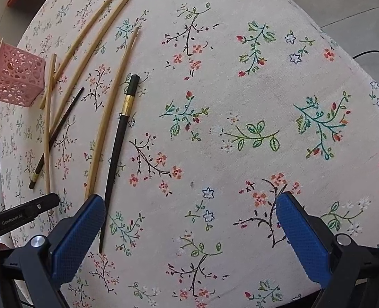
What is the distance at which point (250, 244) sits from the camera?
152mm

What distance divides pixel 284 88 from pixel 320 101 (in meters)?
0.030

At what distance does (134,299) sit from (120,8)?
0.352 metres

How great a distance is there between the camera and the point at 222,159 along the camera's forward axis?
0.164 meters

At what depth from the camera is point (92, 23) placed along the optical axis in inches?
9.40

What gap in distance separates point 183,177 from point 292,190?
87 mm

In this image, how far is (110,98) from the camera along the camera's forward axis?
207 mm

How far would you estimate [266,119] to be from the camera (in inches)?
5.92

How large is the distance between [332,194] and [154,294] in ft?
0.623

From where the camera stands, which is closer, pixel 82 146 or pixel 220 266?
pixel 220 266

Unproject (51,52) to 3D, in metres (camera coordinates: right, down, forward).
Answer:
(-0.246, -0.173, 0.287)

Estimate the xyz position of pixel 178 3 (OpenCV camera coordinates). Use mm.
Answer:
(-12, -158, 185)

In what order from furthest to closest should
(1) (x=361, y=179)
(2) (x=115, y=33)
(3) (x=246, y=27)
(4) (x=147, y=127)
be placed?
1. (2) (x=115, y=33)
2. (4) (x=147, y=127)
3. (3) (x=246, y=27)
4. (1) (x=361, y=179)

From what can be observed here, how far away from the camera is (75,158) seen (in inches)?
9.23

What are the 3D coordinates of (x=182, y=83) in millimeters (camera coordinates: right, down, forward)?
(-7, -61, 180)

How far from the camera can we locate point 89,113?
0.227 metres

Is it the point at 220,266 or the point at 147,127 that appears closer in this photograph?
the point at 220,266

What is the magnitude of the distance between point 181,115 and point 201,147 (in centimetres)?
3.2

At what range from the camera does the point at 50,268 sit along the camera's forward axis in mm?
59

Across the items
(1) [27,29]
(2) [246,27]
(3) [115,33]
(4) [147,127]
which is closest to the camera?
(2) [246,27]

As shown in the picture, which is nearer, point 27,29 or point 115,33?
point 115,33

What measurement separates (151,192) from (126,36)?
0.175 meters

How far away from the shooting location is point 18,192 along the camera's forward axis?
0.315m
